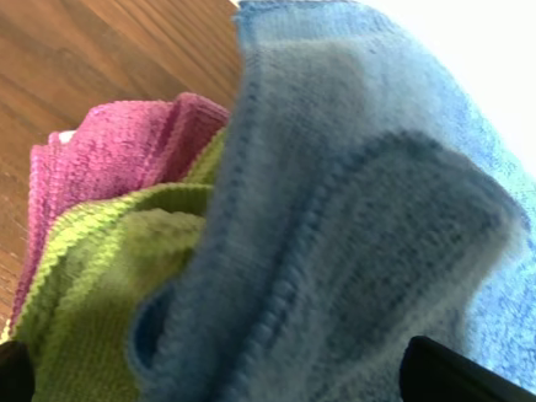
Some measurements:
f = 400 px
Right or left: which way to slide the gripper toward the lime-green fabric cloth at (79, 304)?
left

Tool frame: the lime-green fabric cloth's up/down offset from the tool axis, in cm? Use signs: + is down.
-1.0

What forward distance along the approach axis separates the fingertips from the lime-green fabric cloth, in cm?
0.8

